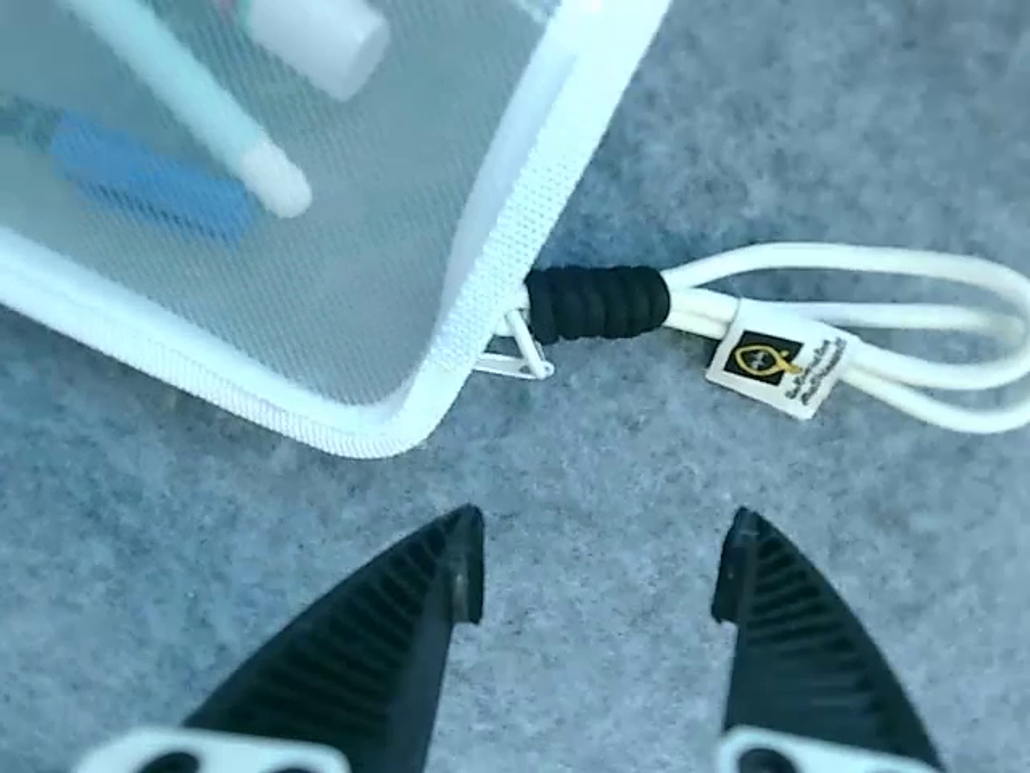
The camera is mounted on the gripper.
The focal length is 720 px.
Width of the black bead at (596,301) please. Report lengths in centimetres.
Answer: 1.7 cm
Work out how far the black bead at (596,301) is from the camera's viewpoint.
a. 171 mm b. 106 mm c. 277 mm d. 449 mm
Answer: a
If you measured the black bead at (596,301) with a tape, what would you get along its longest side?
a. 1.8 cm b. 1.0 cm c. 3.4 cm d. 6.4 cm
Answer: c
